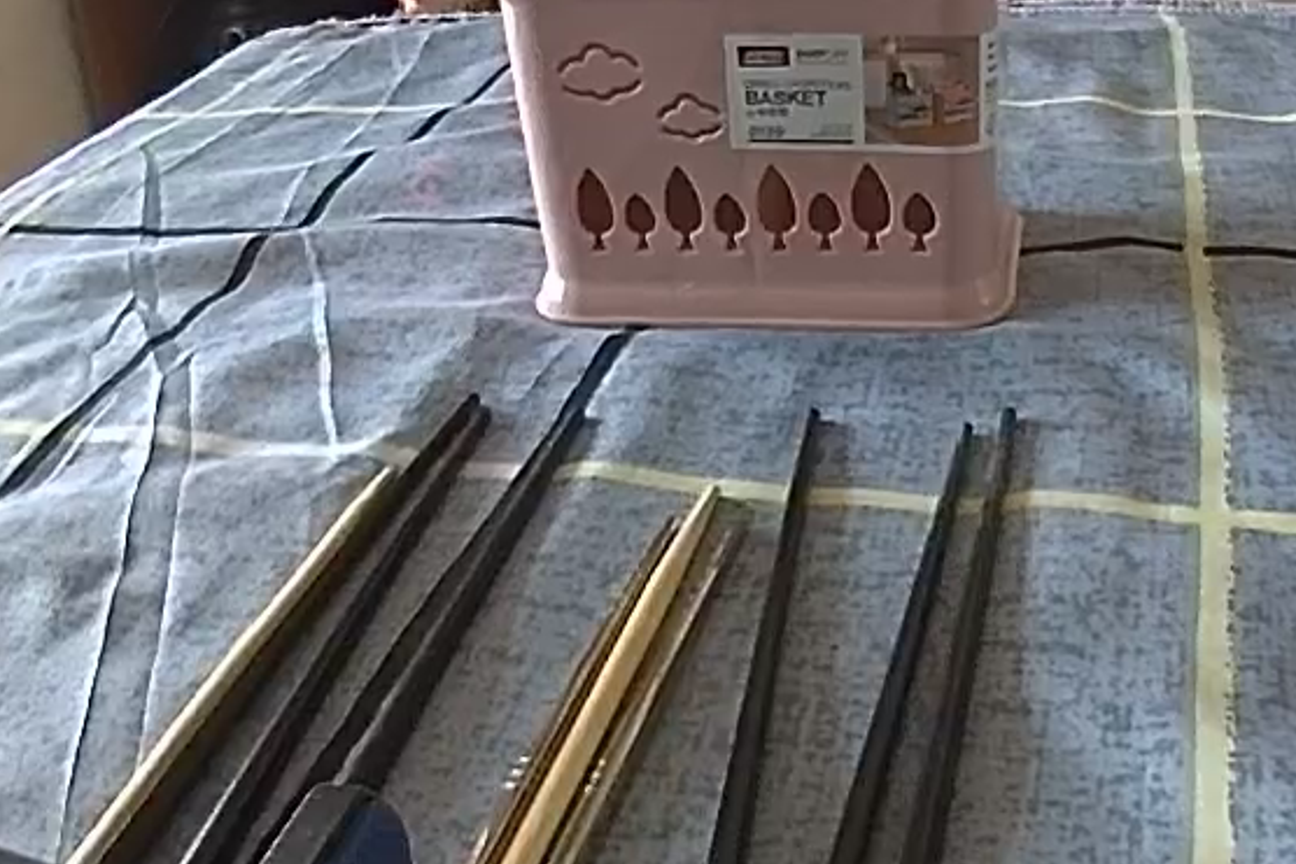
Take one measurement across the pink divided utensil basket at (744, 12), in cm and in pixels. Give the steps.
Physical size ≈ 13.8 cm
Edge pixels: (516, 77), (993, 67)
Size in pixels = sqrt((993 - 516)^2 + (77 - 67)^2) = 477 px
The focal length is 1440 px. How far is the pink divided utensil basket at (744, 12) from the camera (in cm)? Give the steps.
Distance from the camera = focal length * physical size / size in pixels = 1440 * 13.8 / 477 = 41.7 cm
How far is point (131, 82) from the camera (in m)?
1.653
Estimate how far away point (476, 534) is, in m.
0.333
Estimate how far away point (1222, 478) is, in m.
0.337
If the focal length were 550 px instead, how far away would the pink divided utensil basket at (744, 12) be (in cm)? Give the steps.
Distance from the camera = focal length * physical size / size in pixels = 550 * 13.8 / 477 = 15.9 cm
